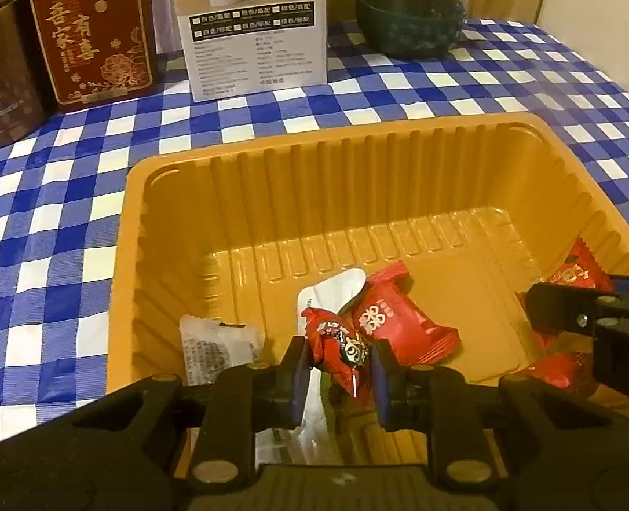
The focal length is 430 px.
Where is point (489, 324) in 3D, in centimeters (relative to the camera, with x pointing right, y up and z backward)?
(10.3, -4.2, -24.1)

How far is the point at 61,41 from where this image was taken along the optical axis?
32.1 centimetres

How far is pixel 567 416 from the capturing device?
7.4cm

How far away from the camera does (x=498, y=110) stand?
38.6 centimetres

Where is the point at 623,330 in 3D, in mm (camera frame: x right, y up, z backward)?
(90, -23, -101)

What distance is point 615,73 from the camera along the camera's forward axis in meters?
0.46

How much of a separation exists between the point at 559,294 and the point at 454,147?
0.14 m

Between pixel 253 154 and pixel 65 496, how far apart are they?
215 millimetres

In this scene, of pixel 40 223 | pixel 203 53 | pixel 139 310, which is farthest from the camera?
pixel 203 53

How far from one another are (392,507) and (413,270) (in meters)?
0.22

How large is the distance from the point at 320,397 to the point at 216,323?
0.06 metres

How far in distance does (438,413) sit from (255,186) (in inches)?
7.85

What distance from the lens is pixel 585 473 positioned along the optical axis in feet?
0.17

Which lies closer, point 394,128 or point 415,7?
point 394,128

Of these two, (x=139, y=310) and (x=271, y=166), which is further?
(x=271, y=166)

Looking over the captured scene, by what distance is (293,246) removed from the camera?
279 mm

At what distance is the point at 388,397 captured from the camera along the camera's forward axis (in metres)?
0.10

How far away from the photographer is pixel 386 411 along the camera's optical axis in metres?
0.10

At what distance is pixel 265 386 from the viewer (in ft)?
0.33

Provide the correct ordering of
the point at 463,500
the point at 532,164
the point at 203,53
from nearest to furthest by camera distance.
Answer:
the point at 463,500
the point at 532,164
the point at 203,53

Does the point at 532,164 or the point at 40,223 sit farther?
the point at 40,223

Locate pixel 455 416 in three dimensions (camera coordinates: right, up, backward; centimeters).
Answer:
(2.7, -3.2, -7.7)

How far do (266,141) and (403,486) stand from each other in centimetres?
21.8
